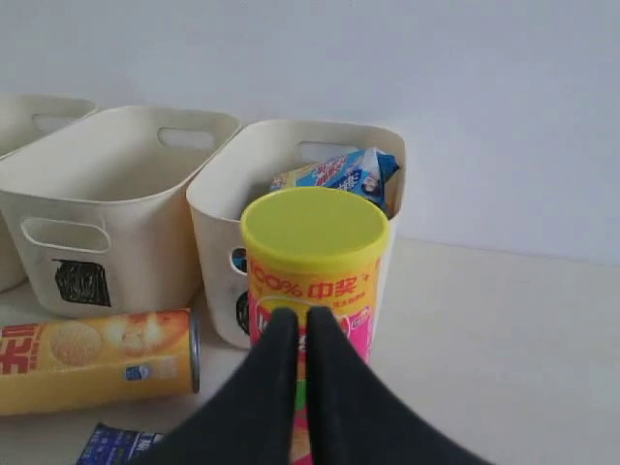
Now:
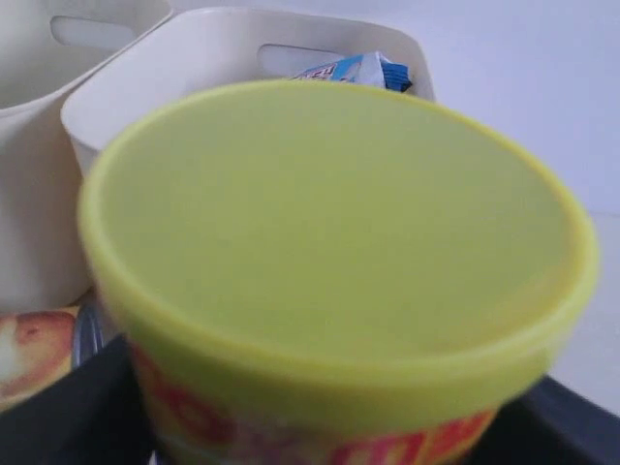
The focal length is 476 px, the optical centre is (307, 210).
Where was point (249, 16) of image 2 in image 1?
[290, 125]
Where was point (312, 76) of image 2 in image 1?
[332, 163]
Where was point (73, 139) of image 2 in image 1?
[193, 210]
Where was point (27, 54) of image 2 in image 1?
[141, 153]
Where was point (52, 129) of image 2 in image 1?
[177, 205]
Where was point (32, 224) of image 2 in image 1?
[161, 260]
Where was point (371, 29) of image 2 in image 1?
[373, 130]
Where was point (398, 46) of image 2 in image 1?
[391, 142]
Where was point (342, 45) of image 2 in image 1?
[354, 141]
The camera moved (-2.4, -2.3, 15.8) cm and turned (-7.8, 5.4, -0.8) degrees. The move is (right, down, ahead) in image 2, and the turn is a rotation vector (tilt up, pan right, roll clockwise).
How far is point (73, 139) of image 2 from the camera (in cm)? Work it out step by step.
Same point in image 1: (193, 210)
Lens distortion: small
Without the rotation = (193, 210) rotated by (7.8, -5.4, 0.8) degrees = (143, 142)
Parallax in x = 143 - 73 = 70 px
Pixels from centre = 143 - 307 = -164 px
Depth = (focal length * move right - pixels from centre * move ahead) / parallax = (476 * (-2.4) - (-164) * 15.8) / 70 = (-1142.4 - (-2591.2)) / 70 = 1448.8 / 70 = 20.7 cm
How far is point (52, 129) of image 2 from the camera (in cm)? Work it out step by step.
Same point in image 1: (177, 205)
Lens distortion: small
Without the rotation = (177, 205) rotated by (7.8, -5.4, 0.8) degrees = (126, 136)
Parallax in x = 126 - 52 = 74 px
Pixels from centre = 126 - 307 = -181 px
Depth = (focal length * move right - pixels from centre * move ahead) / parallax = (476 * (-2.4) - (-181) * 15.8) / 74 = (-1142.4 - (-2859.8)) / 74 = 1717.4 / 74 = 23.2 cm
